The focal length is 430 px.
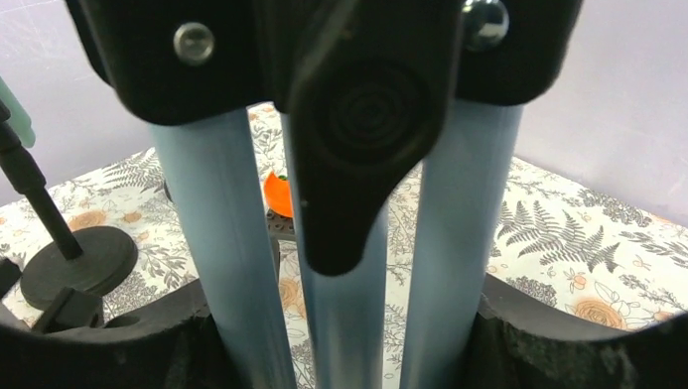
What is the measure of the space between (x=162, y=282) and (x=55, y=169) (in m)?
0.331

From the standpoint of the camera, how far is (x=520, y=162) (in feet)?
1.869

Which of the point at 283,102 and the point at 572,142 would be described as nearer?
the point at 283,102

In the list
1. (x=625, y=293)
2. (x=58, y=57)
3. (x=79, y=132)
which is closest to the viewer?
(x=625, y=293)

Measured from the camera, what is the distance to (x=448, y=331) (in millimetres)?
66

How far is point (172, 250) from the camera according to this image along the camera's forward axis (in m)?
0.473

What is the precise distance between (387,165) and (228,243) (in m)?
0.031

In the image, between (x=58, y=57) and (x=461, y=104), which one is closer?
(x=461, y=104)

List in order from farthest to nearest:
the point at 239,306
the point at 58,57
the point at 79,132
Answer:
the point at 79,132 → the point at 58,57 → the point at 239,306

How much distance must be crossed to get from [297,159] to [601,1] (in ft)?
1.603

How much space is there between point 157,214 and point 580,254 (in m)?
0.479

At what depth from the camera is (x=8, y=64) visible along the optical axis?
0.542m

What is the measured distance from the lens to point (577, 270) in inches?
16.36

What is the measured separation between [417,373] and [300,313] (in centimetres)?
32.3

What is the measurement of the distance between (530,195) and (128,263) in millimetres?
459

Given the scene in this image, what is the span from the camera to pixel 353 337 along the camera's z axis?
92 millimetres

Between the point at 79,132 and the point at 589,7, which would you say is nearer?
the point at 589,7

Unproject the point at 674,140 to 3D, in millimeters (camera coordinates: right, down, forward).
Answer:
(339, -55, 431)

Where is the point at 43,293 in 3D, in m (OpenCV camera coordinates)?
(-0.290, 0.095, 0.414)

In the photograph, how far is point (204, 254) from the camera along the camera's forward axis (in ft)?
0.243

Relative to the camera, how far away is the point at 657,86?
42.0 centimetres

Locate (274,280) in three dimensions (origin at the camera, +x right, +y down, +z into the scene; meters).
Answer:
(-0.013, 0.016, 0.082)

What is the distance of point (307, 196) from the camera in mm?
64
